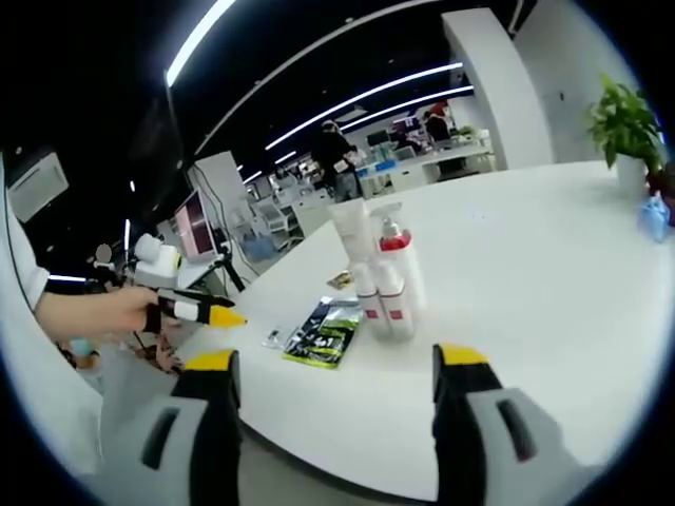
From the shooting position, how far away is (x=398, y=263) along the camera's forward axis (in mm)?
258

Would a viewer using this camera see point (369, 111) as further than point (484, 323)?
Yes

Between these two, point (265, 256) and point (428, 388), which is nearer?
point (428, 388)

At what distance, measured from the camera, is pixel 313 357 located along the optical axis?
0.303 meters

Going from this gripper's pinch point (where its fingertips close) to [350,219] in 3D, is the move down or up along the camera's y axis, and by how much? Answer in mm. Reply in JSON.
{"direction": "up", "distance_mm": 96}

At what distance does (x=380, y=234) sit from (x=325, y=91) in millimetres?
4226

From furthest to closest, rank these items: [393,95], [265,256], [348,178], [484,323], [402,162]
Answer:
[393,95], [265,256], [402,162], [348,178], [484,323]

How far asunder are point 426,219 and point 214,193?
177.97 inches

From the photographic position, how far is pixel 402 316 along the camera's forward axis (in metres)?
0.250

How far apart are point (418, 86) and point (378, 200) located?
4.907 m

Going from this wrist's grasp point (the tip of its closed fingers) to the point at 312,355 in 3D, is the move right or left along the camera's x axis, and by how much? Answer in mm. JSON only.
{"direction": "left", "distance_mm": 46}

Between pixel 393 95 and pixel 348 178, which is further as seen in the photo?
pixel 393 95

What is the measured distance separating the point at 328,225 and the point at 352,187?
1586 mm

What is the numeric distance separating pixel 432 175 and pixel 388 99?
3.393 m

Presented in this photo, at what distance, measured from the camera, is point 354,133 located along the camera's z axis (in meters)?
4.946

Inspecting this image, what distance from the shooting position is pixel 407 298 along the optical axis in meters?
0.256

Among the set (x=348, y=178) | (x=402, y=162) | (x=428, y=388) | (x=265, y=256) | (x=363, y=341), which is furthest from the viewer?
(x=265, y=256)

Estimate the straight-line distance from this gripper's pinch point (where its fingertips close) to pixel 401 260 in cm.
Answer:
15.5

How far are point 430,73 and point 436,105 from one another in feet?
3.904

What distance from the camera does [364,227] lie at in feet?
0.912

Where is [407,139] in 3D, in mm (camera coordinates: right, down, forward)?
(1421, -2215, 3812)

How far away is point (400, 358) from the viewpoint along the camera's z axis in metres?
0.246

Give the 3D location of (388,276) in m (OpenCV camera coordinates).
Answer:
(0.059, 0.028, 0.241)

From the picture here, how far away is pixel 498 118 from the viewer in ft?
5.177

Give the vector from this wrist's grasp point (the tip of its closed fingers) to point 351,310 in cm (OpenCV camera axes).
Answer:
(1.7, 4.8, 25.0)

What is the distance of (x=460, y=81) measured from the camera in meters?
3.357

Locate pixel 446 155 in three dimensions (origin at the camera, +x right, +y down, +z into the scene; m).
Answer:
(1.304, -1.132, 2.192)
